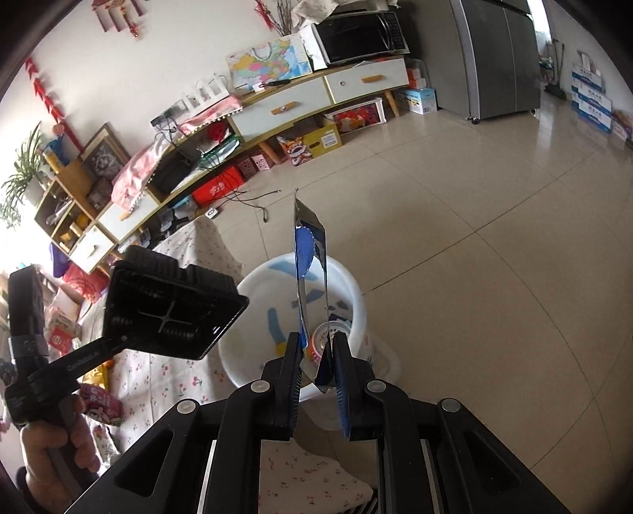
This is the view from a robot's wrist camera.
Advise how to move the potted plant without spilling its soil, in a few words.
Hold the pot upright
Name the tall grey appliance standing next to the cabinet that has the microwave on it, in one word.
Refrigerator
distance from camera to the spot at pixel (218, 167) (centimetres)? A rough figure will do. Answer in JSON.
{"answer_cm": 111}
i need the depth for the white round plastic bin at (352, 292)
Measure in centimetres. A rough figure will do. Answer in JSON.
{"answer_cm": 25}
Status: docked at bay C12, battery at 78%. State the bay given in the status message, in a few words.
Bay C12
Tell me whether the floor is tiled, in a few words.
Yes, it is tiled
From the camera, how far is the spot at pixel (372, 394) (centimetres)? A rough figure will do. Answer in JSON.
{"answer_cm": 7}
